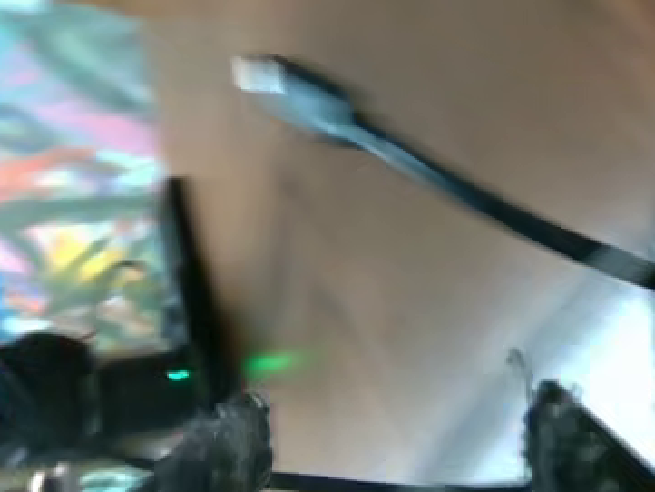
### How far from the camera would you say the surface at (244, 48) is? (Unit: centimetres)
Roughly 45.3 centimetres.

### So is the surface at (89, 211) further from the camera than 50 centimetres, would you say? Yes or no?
Yes

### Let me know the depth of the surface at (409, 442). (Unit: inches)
Maybe 10.8 inches.

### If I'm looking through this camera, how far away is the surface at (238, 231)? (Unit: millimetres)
The camera is 467 millimetres from the surface at (238, 231).

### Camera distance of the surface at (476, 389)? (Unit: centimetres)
The surface at (476, 389) sits about 23.2 centimetres away.

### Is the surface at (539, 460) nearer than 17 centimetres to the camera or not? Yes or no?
Yes

